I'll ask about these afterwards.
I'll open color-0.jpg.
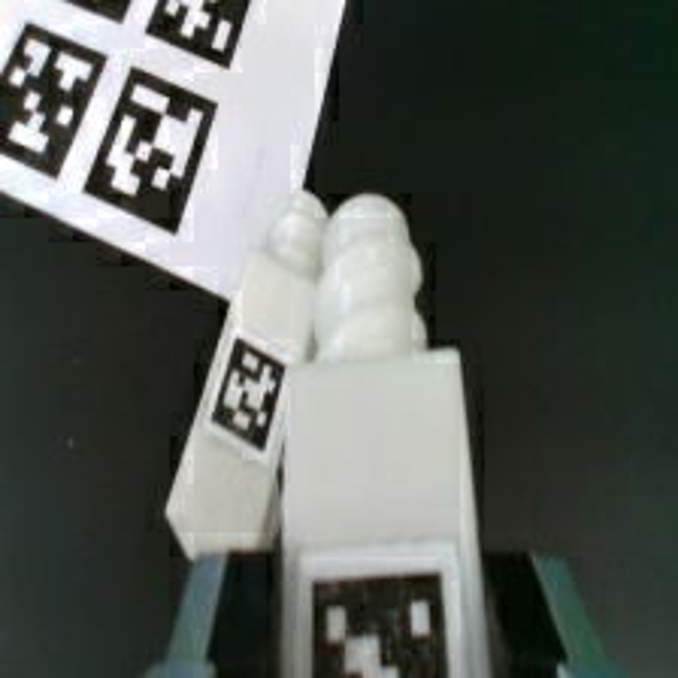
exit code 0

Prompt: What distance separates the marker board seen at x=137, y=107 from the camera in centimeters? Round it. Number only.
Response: 24

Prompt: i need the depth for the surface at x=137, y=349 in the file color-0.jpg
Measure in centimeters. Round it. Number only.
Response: 20

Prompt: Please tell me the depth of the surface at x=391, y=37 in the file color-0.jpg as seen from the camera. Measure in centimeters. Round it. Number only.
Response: 26

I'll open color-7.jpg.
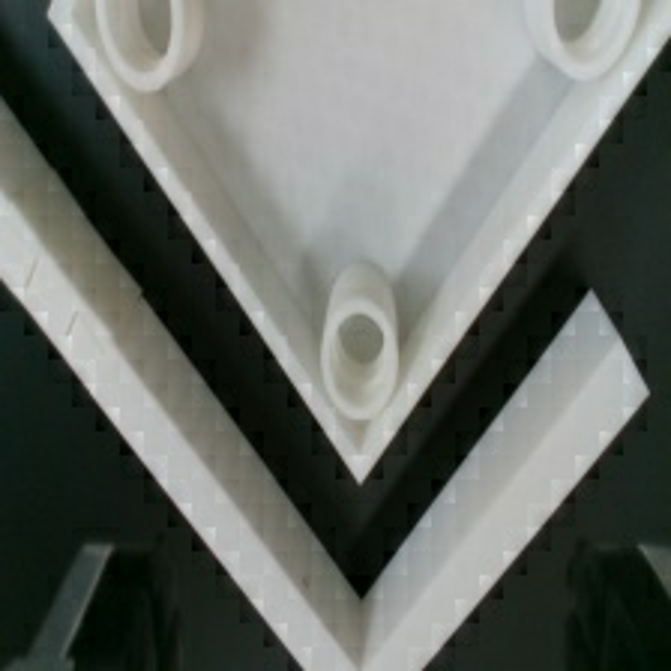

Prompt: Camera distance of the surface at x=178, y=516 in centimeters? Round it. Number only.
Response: 26

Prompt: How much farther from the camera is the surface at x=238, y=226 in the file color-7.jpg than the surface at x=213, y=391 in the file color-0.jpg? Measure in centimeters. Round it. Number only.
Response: 4

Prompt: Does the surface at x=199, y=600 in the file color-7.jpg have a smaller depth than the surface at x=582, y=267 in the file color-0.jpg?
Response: no

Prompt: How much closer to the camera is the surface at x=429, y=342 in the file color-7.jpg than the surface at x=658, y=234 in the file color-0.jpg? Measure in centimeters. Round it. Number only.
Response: 3

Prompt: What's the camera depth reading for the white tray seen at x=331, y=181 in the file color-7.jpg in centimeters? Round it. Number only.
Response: 21

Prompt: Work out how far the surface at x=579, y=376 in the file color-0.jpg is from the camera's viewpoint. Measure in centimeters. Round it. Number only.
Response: 21

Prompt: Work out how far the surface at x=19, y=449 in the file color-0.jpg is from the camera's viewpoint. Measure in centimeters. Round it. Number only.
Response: 19

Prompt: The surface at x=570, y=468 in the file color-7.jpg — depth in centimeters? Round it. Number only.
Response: 21

